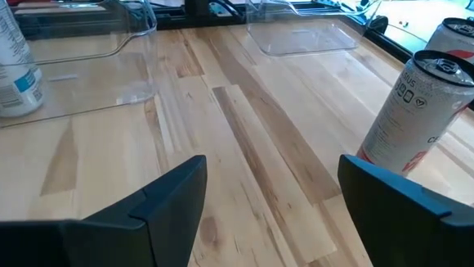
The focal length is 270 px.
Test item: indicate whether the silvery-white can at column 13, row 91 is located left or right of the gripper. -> Left.
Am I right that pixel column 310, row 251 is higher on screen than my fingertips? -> No.
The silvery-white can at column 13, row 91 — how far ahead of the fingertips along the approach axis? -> The silvery-white can at column 13, row 91: 20.2 centimeters.
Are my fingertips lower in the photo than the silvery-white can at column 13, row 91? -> Yes.
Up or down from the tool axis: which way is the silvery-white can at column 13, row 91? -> The gripper should go down.
